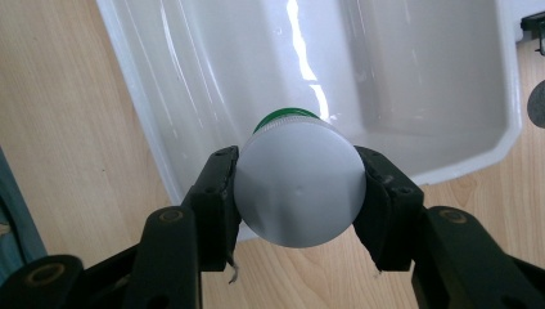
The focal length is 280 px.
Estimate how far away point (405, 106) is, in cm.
25.9
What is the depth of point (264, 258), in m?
0.284
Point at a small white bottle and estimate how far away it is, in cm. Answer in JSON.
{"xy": [298, 192], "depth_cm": 8.8}
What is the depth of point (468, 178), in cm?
28.4
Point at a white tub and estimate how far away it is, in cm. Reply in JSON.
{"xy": [444, 169], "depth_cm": 18.8}
